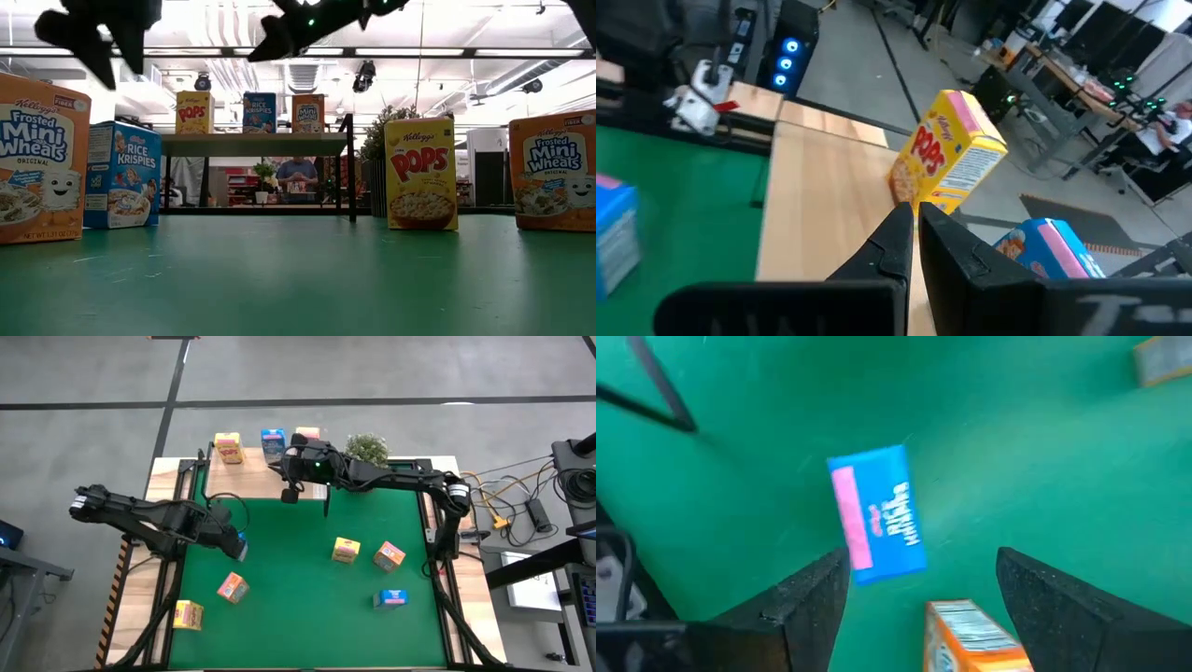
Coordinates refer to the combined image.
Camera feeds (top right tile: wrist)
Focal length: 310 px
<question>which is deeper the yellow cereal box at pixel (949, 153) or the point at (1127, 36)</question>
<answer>the point at (1127, 36)</answer>
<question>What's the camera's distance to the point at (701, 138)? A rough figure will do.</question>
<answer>roughly 43 centimeters</answer>
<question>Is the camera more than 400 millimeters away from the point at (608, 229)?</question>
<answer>no</answer>
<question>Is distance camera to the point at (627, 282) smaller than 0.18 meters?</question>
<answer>no</answer>
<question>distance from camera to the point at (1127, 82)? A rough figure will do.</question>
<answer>roughly 276 centimeters</answer>
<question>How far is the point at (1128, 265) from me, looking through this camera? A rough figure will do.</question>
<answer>roughly 228 centimeters</answer>
